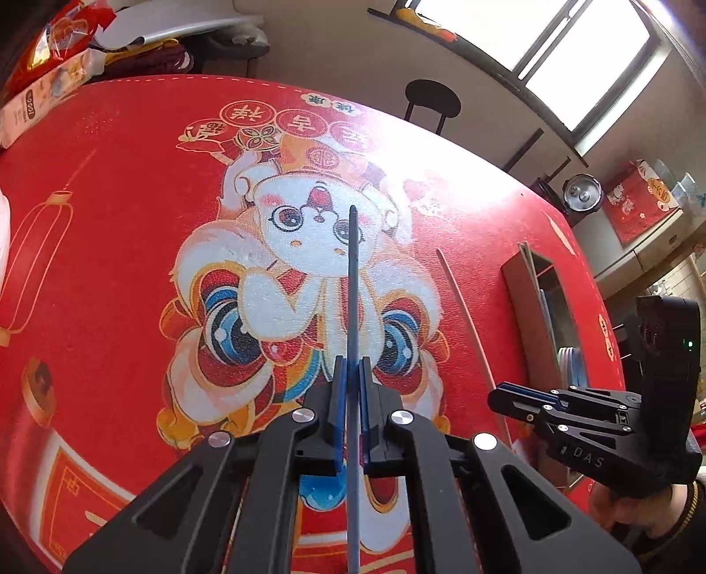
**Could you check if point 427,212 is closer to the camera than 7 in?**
no

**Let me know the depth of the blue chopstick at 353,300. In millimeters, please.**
144 mm

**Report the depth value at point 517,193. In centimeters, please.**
48.2 cm

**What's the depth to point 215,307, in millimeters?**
160 mm

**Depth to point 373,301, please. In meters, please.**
0.208 m

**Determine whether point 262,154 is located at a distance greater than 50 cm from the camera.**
no

